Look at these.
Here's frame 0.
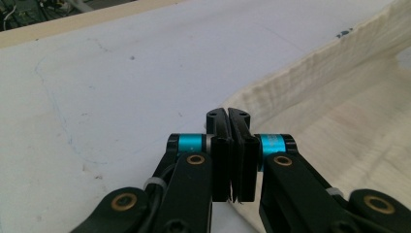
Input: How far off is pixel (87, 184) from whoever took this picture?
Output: 0.154 m.
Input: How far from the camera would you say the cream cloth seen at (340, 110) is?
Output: The cream cloth seen at (340, 110) sits about 0.219 m away.
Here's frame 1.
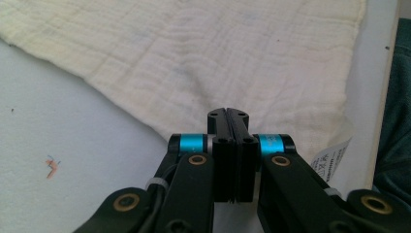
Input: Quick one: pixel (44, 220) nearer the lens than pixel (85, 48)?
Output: Yes
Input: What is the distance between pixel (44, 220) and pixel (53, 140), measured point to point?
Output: roughly 0.044 m
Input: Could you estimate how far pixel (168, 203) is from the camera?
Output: Roughly 0.054 m from the viewpoint.
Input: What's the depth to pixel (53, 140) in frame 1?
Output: Maybe 0.122 m.
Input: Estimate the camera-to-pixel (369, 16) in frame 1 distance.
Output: It's about 0.166 m away.
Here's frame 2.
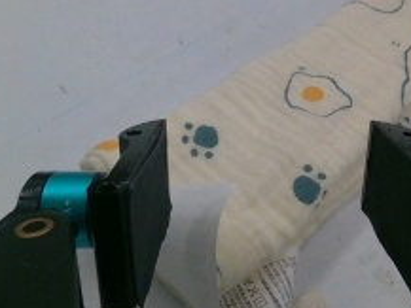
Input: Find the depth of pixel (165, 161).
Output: Its depth is about 0.098 m.
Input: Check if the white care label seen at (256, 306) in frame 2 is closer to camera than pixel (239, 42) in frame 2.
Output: Yes
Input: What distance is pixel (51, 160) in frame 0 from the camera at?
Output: It's about 0.163 m away.
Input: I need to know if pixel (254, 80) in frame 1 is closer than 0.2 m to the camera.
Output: Yes
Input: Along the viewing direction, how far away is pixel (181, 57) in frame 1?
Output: 0.150 m.
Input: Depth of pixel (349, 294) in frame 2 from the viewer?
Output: 0.151 m.
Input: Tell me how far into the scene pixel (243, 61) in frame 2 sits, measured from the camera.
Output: 0.215 m.
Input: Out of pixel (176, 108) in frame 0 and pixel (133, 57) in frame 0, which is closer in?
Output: Closer: pixel (176, 108) in frame 0
